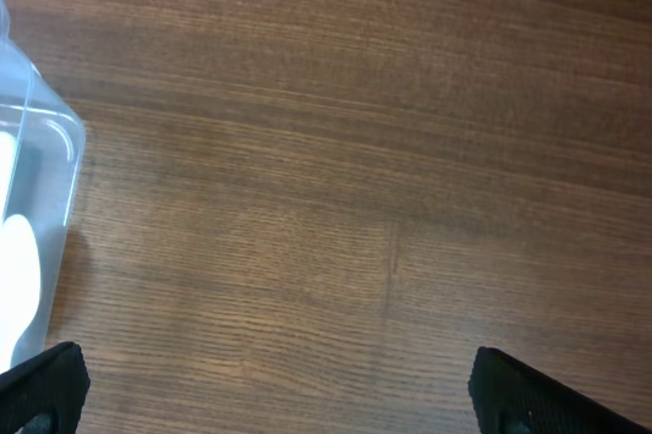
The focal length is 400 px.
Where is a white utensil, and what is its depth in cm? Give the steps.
Pixel: (16, 273)
Edge pixels: (14, 215), (14, 345)
Apparent span = 345 - 215 = 130 px
True span: about 6.6 cm
Distance from the camera = focal length * true span / apparent span = 400 * 6.6 / 130 = 20.3 cm
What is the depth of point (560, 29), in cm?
25.7
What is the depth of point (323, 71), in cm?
24.4
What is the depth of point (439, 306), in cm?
22.8
